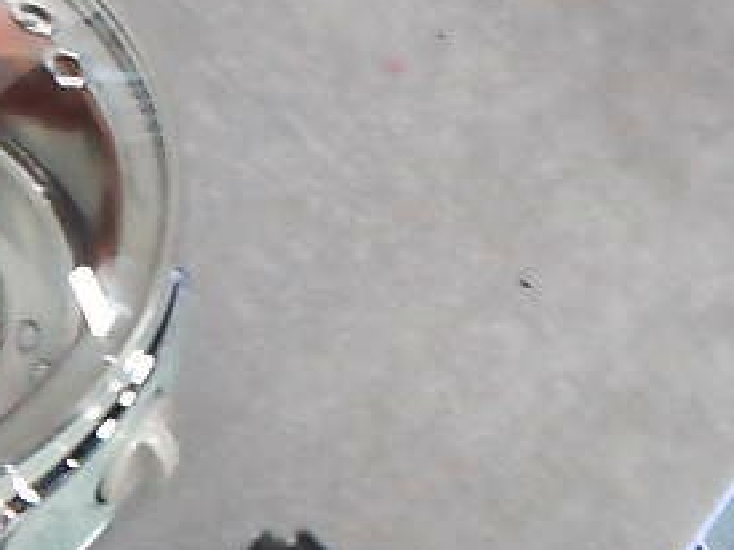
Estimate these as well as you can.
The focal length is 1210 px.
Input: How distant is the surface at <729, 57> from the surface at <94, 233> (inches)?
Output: 15.8 in
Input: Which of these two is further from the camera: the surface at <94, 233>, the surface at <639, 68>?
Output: the surface at <639, 68>
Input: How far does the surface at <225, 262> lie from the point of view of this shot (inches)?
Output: 20.8 in
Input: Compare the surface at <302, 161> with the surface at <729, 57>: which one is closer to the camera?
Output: the surface at <302, 161>
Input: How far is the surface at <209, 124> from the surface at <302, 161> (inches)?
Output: 1.8 in
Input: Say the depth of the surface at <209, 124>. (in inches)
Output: 22.2 in
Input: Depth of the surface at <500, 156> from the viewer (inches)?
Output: 23.7 in
